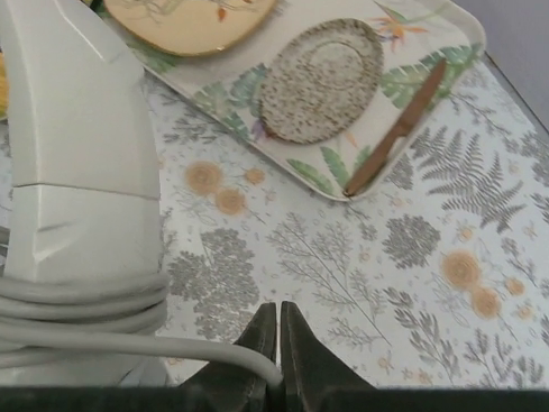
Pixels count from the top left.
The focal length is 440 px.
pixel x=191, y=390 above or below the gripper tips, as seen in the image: below
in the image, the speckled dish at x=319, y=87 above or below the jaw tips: above
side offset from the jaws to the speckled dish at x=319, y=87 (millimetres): right: 40
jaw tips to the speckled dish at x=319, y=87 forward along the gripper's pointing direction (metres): 0.38
